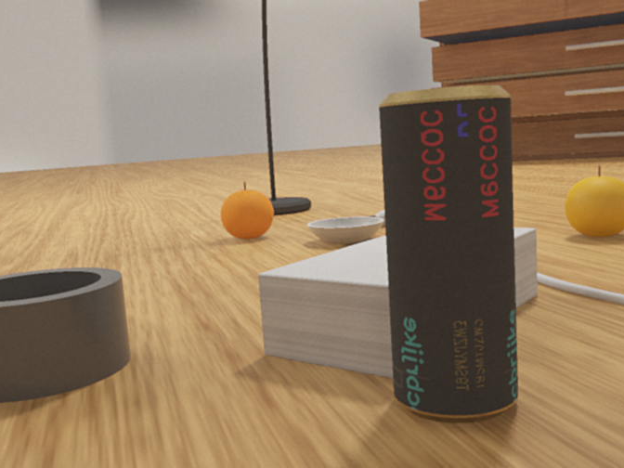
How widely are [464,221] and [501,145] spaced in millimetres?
33

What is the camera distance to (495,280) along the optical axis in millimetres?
274

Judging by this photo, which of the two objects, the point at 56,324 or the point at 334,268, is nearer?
the point at 56,324

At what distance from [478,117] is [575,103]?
162.5cm

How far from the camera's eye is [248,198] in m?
0.808

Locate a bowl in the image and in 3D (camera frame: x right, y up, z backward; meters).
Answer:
[345, 232], at (0.035, 0.001, -0.726)

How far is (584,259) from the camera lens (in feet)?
1.921

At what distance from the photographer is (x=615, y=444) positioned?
0.840ft

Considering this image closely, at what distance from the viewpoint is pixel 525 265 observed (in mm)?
457

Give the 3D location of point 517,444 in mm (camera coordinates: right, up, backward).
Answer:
(77, -79, -261)

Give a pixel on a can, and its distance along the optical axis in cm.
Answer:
(450, 251), 26.9 cm

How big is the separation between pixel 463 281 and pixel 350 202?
901 millimetres

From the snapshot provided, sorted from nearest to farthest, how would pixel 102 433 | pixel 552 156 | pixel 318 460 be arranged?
1. pixel 318 460
2. pixel 102 433
3. pixel 552 156

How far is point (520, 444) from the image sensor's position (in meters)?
0.261

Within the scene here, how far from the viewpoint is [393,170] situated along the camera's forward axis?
0.911 ft

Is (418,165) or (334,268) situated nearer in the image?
(418,165)

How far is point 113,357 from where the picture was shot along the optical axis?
37.2cm

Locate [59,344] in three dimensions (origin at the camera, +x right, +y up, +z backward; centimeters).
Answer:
(-12.5, -5.5, -34.5)

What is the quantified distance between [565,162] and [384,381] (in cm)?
164.1
